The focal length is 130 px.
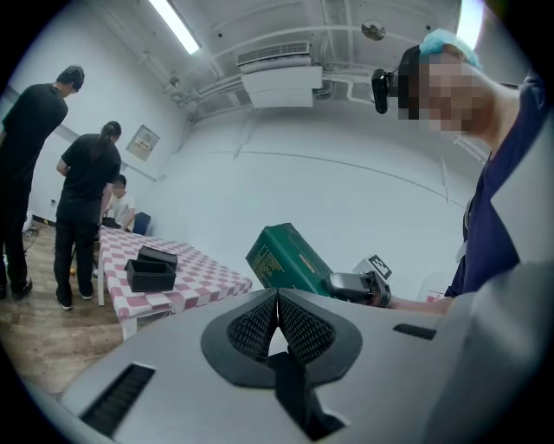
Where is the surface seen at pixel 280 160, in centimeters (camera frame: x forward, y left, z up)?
(139.8, -5.5, 69.9)

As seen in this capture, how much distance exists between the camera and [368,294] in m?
0.17

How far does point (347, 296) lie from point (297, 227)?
104.3 centimetres

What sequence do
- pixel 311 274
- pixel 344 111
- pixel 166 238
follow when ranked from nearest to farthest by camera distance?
pixel 311 274, pixel 344 111, pixel 166 238

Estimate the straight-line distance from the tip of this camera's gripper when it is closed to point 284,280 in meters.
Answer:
0.06

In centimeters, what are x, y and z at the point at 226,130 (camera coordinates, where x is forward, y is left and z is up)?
(183.8, 82.7, 153.4)

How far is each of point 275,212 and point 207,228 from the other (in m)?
0.85

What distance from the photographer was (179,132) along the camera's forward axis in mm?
2091

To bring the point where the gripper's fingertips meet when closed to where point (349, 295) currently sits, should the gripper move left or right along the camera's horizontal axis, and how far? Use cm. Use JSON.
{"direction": "right", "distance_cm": 9.0}

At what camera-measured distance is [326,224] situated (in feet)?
3.69

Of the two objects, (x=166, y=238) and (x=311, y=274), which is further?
(x=166, y=238)

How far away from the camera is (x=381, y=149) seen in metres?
1.11

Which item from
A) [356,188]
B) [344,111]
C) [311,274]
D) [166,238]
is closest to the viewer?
[311,274]

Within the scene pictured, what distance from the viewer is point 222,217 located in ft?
4.66

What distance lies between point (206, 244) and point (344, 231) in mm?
1462

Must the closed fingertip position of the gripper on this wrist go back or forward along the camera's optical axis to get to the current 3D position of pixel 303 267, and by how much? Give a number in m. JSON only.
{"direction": "forward", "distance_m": 0.055}

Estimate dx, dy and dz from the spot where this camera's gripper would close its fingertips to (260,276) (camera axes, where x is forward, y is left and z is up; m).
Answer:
(0.091, 0.034, -0.033)

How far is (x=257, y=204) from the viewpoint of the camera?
133.9 centimetres

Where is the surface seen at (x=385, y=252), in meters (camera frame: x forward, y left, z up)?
(0.938, -0.966, -0.268)

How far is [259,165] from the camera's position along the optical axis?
145.9 centimetres

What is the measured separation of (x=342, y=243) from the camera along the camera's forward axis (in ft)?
3.47

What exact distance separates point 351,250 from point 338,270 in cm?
21.2

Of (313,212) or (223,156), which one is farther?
(223,156)

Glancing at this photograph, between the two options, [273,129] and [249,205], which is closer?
[249,205]

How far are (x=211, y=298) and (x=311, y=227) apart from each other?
947mm

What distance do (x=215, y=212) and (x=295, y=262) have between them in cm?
150.1

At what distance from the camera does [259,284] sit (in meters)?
1.15
